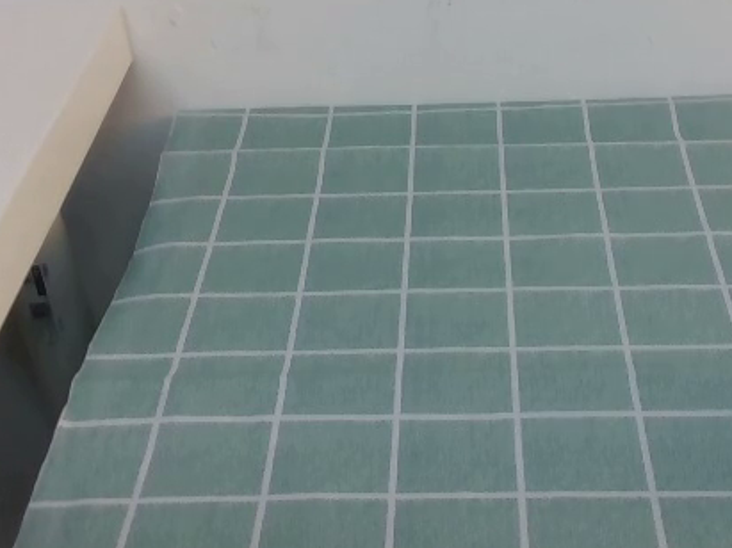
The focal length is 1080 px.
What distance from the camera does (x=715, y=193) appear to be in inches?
21.34

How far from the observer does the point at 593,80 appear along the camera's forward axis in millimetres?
622

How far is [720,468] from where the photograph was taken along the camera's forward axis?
0.399 m

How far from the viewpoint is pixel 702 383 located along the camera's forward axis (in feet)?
1.428

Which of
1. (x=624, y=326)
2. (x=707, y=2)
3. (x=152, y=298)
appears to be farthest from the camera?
(x=707, y=2)

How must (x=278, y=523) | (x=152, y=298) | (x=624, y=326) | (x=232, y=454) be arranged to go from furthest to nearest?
(x=152, y=298), (x=624, y=326), (x=232, y=454), (x=278, y=523)

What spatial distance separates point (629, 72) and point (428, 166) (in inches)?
5.34

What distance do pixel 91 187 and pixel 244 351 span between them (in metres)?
0.258

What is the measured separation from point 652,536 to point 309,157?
30.0 cm

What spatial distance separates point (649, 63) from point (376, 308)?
0.241 metres

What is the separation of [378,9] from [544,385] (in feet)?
0.852

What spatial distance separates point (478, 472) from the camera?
40.8 centimetres

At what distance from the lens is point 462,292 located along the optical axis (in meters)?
0.494

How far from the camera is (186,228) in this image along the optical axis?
0.550 meters

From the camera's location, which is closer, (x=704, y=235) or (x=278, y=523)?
(x=278, y=523)

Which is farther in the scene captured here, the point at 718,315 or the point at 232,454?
the point at 718,315

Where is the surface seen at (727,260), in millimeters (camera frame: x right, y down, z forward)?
(169, -6, 498)

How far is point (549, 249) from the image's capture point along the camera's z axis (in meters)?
0.515

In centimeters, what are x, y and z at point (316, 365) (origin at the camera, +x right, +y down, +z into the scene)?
(-2.1, 3.9, 46.2)

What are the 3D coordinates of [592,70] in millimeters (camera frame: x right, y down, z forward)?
(129, -117, 617)

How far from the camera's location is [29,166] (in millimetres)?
493

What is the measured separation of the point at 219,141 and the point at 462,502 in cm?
29.4

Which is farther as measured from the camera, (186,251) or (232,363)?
(186,251)
